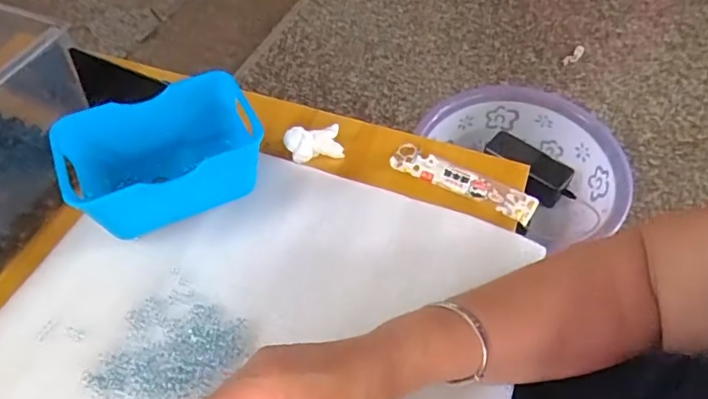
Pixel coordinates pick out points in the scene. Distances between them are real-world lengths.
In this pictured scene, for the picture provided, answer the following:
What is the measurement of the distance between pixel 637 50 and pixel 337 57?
29.30 inches

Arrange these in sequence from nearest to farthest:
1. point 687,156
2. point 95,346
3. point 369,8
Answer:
point 95,346 < point 687,156 < point 369,8

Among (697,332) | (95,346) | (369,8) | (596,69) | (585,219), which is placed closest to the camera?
(697,332)

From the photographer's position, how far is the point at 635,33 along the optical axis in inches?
53.50

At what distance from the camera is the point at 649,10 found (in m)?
1.39

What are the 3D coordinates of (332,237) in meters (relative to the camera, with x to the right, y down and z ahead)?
(-0.017, 0.031, 0.442)

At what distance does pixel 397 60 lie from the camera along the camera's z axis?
131.5 centimetres

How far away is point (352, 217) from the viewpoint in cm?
44.9

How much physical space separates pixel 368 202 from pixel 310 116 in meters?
0.13

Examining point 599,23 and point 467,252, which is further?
point 599,23

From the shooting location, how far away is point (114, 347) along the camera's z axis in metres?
0.39

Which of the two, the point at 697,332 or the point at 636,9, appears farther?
the point at 636,9

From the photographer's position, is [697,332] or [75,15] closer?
[697,332]

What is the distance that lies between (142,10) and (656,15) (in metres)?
1.38

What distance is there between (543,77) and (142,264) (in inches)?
43.10

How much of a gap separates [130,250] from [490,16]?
46.98 inches

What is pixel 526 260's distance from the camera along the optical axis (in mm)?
437

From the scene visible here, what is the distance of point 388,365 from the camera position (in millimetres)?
312

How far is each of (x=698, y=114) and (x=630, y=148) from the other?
0.20 m

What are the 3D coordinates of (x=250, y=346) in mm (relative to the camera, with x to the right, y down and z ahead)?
(-75, 107, 390)

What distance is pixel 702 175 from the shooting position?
1.11 m

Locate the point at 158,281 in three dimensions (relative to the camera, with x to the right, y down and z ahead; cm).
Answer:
(-15.3, 6.4, 41.9)

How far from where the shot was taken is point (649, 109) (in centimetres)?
121.1
